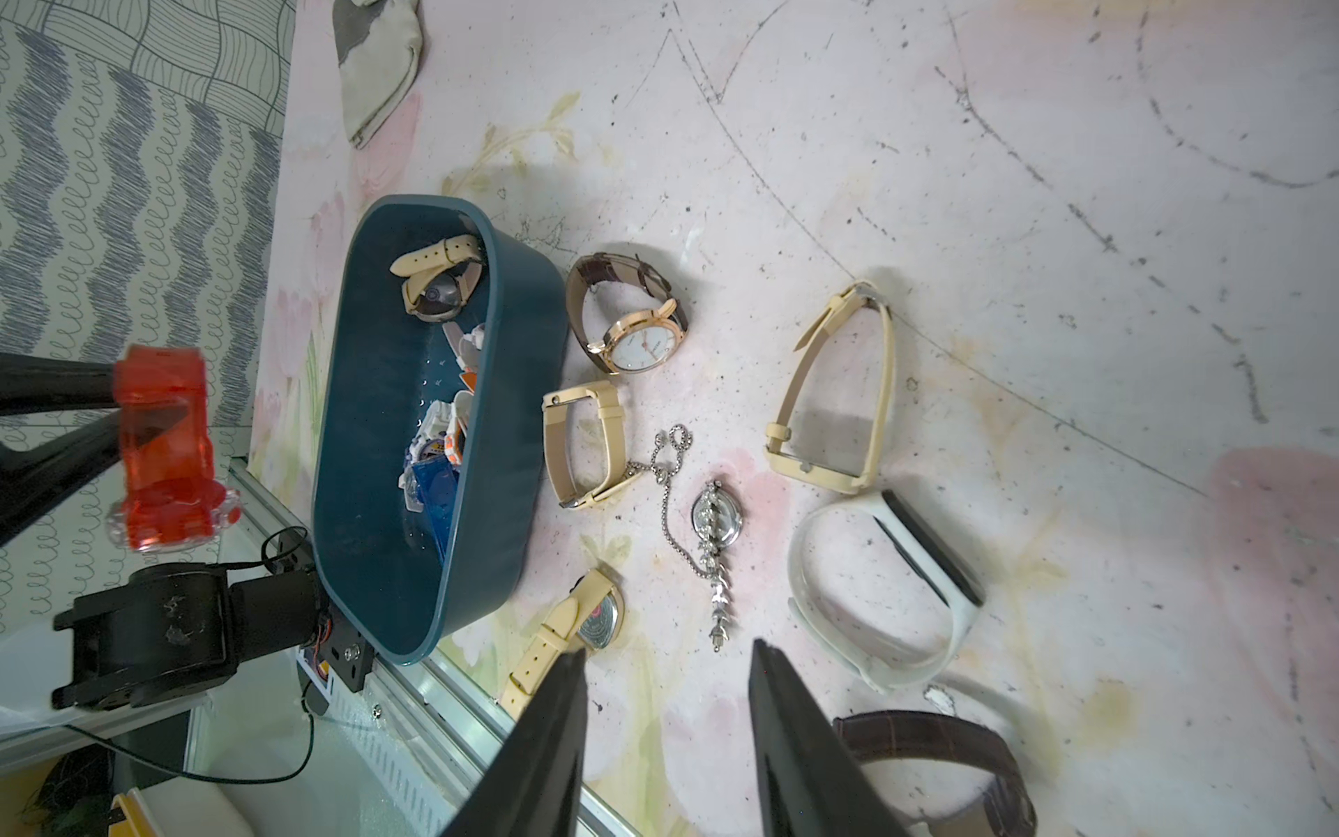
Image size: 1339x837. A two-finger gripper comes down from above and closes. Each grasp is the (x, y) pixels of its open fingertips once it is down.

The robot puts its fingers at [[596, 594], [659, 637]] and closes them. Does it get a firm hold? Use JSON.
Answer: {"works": false, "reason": "finger_hits_object"}

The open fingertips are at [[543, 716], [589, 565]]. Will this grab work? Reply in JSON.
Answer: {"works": true}

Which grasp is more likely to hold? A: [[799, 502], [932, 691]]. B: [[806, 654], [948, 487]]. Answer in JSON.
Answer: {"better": "B", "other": "blocked"}

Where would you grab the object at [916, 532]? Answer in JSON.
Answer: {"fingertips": [[777, 580], [1005, 591]]}

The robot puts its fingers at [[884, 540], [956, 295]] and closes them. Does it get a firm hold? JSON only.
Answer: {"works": false, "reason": "slips"}

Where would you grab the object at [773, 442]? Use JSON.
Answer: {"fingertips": [[773, 368], [928, 400]]}

